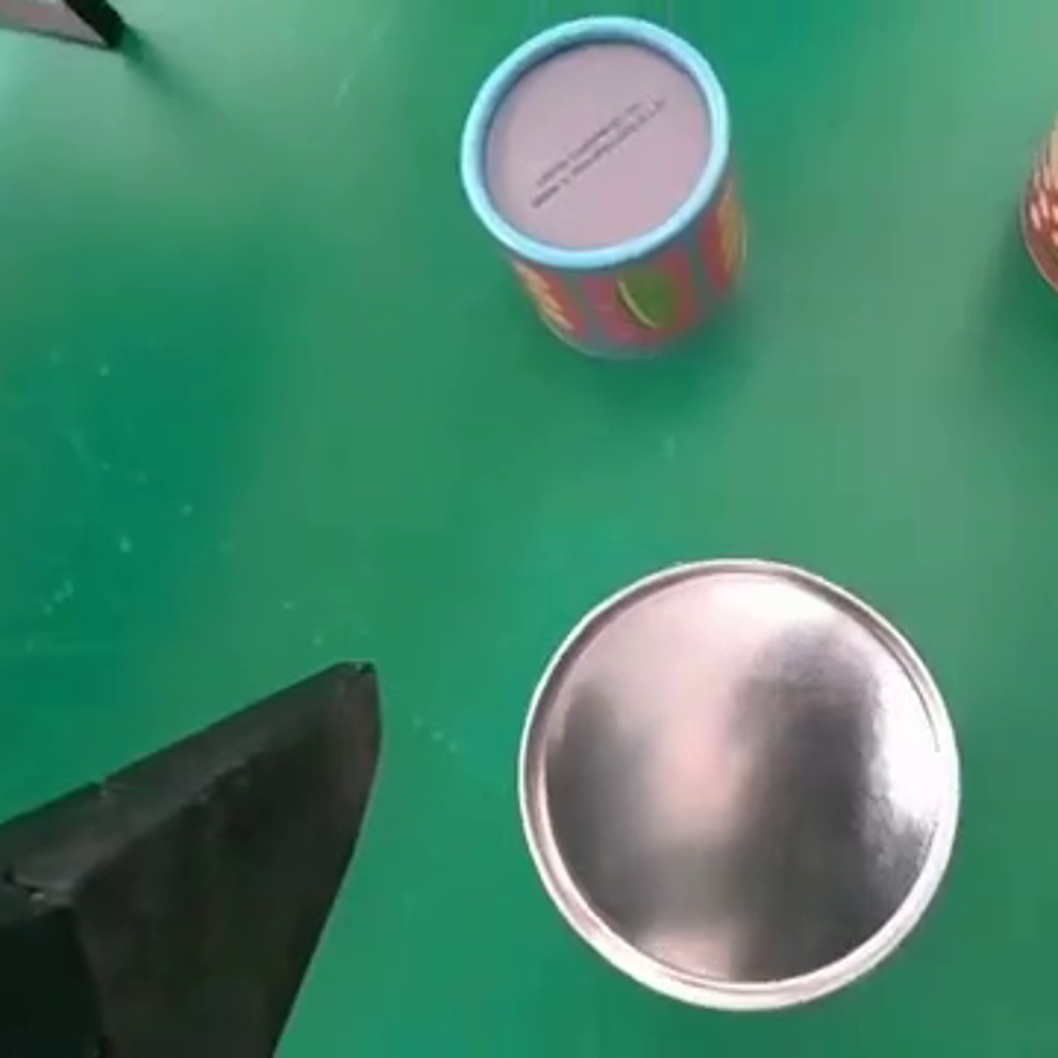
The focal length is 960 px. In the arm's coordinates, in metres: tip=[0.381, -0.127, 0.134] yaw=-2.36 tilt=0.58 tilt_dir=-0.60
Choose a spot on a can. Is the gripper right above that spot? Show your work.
Can: pixel (592, 151)
Going straight down, the gripper lands at: (743, 716)
Gap right in the picture ≈ -0.032 m
Gap up in the picture ≈ 0.129 m
Picture right, in the arm's axes = (cos(yaw), sin(yaw)) = (cos(-2.36), sin(-2.36)) = (-0.710, -0.704)
Picture up, in the arm's axes = (-sin(yaw), cos(yaw)) = (0.704, -0.710)
Move = gap right · picture right + gap up · picture up = -0.032 · (-0.710, -0.704) + 0.129 · (0.704, -0.710) = (0.114, -0.069) m
Target = tip + move = (0.381, -0.127) + (0.114, -0.069) = (0.495, -0.196) m
Distance to move = √(0.114² + (-0.069)²) = 0.133 m
Lined up (within 0.02 m)? 0.133 ≥ 0.02, so no
